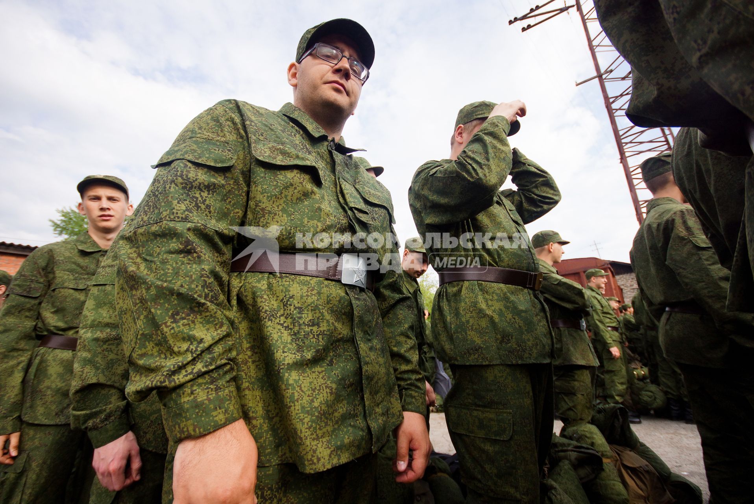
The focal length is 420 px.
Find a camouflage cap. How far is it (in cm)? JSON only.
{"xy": [339, 29], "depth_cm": 112.1}
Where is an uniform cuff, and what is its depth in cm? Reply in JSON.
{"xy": [201, 414], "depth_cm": 61.4}
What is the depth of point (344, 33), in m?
1.130
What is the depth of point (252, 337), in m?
0.757
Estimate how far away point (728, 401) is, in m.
1.395
